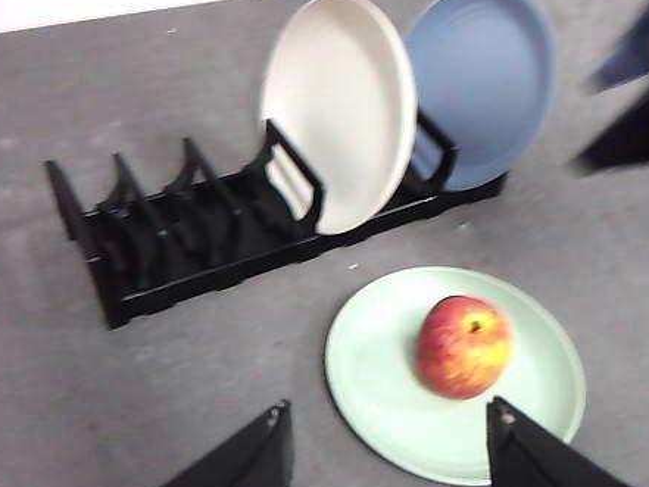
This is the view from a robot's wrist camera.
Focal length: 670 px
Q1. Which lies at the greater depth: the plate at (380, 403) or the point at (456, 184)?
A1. the point at (456, 184)

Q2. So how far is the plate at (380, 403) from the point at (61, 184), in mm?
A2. 300 millimetres

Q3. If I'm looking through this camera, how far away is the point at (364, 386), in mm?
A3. 510 millimetres

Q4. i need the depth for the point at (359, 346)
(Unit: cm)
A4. 53.4 centimetres

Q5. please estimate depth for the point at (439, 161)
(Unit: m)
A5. 0.636 metres

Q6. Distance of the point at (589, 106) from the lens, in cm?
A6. 80.5 centimetres

